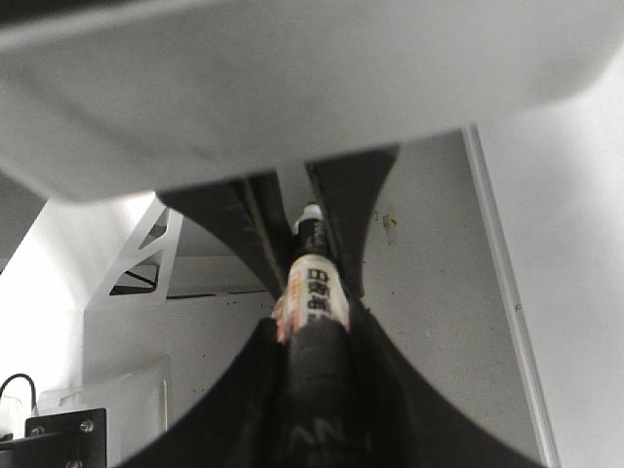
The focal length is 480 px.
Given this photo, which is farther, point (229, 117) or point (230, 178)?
point (230, 178)

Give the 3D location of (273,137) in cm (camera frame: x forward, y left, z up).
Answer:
(9.0, 0.7, 1.6)

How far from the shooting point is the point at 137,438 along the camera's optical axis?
19.39 inches

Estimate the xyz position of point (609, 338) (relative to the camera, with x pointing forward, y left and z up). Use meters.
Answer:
(0.312, -0.194, -0.075)

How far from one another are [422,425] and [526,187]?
0.347 meters

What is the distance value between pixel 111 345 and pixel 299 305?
42.9 centimetres

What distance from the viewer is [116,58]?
69 mm

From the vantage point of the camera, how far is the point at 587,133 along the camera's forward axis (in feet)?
1.065

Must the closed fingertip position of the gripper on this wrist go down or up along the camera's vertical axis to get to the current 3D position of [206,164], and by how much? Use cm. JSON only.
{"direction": "up", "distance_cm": 4.4}

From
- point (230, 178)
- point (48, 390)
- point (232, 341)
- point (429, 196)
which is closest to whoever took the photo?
point (230, 178)

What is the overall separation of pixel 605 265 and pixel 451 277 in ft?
2.460

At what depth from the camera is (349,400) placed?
3.10 inches

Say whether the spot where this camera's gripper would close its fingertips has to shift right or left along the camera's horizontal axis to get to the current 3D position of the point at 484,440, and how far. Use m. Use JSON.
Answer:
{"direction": "right", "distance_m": 0.021}

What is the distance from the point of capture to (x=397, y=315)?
1052 millimetres

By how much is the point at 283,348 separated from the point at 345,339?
0.043 feet

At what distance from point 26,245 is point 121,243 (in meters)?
0.104

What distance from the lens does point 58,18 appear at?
6.5 cm

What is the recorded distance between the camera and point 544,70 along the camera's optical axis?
8.2 centimetres

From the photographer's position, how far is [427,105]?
0.285 feet

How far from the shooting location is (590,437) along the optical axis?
0.326 m

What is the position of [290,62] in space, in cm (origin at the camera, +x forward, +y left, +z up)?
(7.3, 0.3, 2.4)

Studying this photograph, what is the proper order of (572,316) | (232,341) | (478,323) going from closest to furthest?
1. (572,316)
2. (232,341)
3. (478,323)

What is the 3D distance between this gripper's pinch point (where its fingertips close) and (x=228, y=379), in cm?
3.6

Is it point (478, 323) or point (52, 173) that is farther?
point (478, 323)

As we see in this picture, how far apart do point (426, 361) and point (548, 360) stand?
689 millimetres

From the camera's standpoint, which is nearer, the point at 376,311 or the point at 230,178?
the point at 230,178

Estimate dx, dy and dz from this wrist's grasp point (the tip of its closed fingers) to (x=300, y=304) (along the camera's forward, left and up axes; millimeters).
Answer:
(7, 5, 11)
